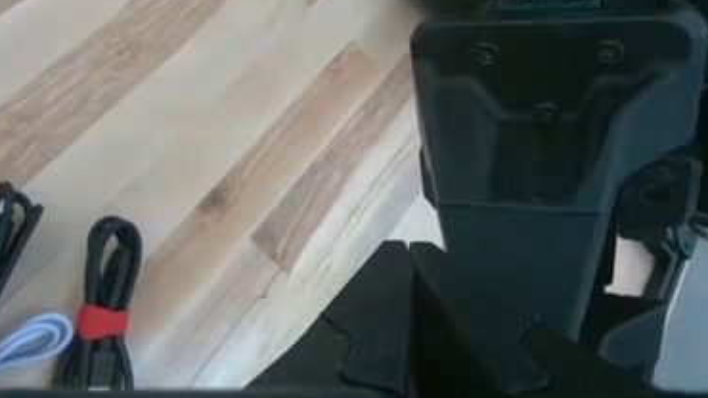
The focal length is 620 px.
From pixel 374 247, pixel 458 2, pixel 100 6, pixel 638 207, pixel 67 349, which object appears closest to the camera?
pixel 458 2

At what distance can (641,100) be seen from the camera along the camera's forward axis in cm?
12.6

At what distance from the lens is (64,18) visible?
41.3 cm

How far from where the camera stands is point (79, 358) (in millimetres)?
371

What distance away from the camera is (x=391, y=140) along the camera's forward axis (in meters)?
0.53

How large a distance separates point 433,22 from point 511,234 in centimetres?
5.0

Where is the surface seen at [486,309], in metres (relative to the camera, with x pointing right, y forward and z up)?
(0.017, 0.079, -0.014)

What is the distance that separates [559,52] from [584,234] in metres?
0.04

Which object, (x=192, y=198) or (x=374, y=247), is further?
(x=374, y=247)

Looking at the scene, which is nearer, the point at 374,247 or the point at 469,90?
the point at 469,90

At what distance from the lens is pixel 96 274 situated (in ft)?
1.24

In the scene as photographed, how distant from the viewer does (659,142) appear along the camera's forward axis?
0.14 m

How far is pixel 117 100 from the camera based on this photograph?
0.42 meters

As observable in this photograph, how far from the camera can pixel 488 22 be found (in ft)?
0.43

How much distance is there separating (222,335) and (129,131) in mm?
154

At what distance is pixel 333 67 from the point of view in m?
0.51

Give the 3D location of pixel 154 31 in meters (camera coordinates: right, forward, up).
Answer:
(-0.145, 0.443, 0.121)

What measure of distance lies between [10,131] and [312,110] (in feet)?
0.71

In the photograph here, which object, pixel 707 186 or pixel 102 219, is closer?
pixel 707 186

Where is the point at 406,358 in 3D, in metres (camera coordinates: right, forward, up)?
(0.006, 0.070, -0.017)

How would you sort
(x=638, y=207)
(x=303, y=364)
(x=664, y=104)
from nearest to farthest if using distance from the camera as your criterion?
(x=303, y=364) → (x=664, y=104) → (x=638, y=207)

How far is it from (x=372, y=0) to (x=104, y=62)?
24.0cm
